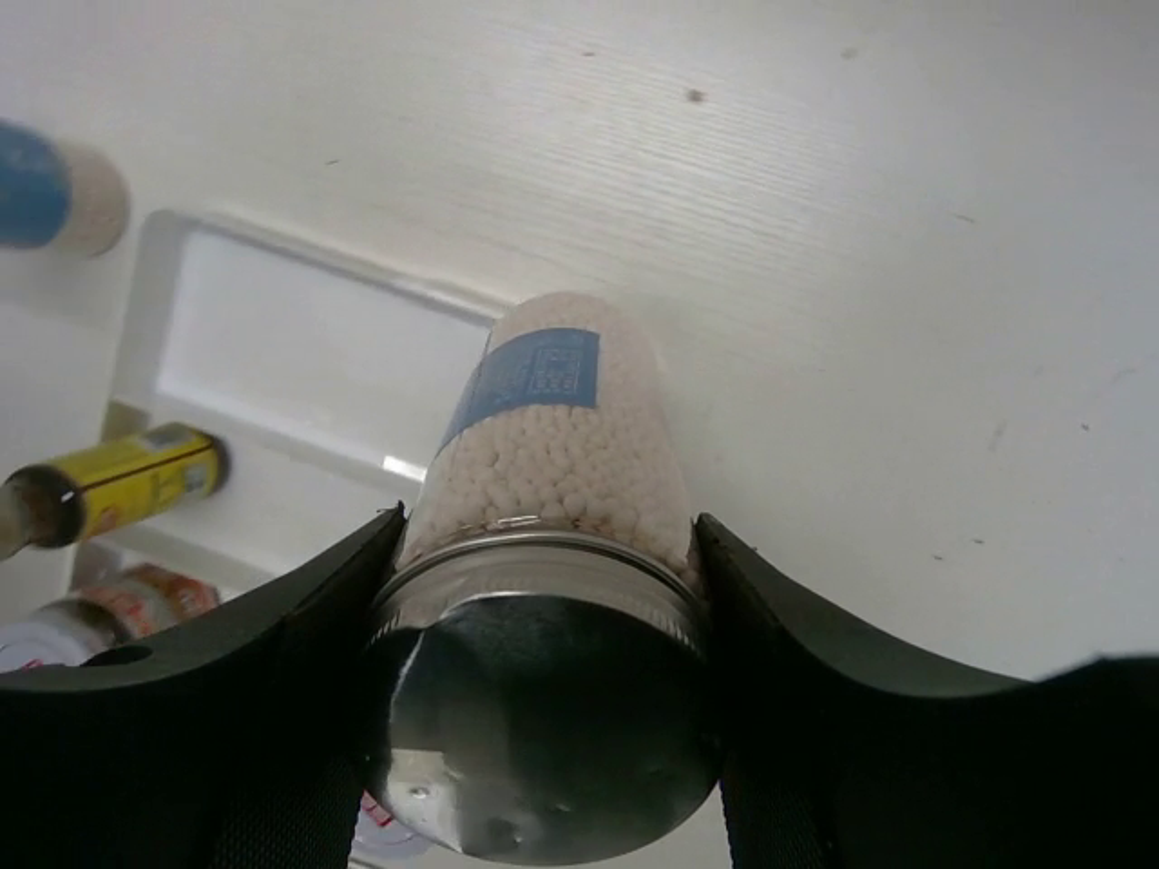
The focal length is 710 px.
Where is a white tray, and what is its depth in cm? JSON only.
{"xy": [316, 357], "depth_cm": 37.7}
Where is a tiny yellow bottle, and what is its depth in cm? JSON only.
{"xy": [58, 502], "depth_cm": 28.7}
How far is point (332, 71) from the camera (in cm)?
35.2
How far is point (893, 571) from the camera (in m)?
0.38
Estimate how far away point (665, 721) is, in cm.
9.6
